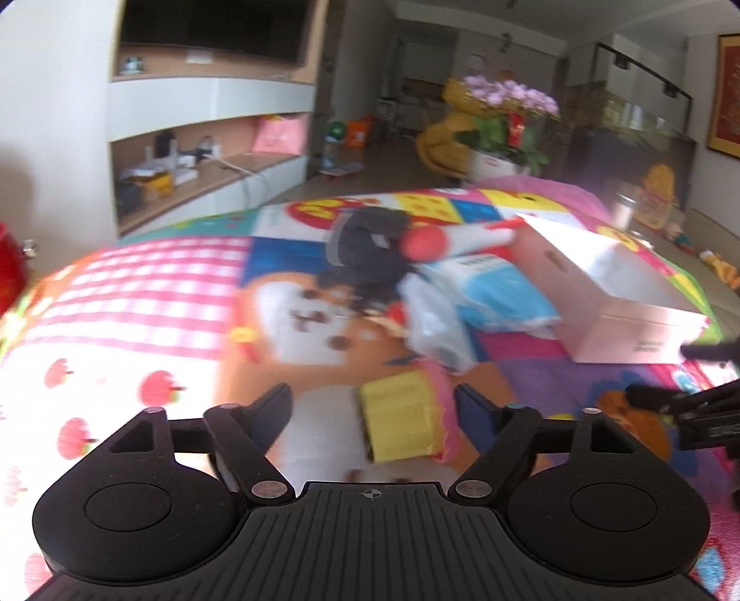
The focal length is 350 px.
nearer the camera? the potted purple flower plant at x=504, y=125 or the red-tipped white tube at x=444, y=241 The closer one is the red-tipped white tube.
From where the camera sits, does the open pink box at x=615, y=287 lie nearer than the patterned mat at x=139, y=296? (yes/no) no
Give me the depth of the blue-and-white pack at x=504, y=291. 0.268 m from the camera.
What distance is there between the red-tipped white tube at x=444, y=241 and the potted purple flower plant at x=504, y=125? Roughly 1.196 m.
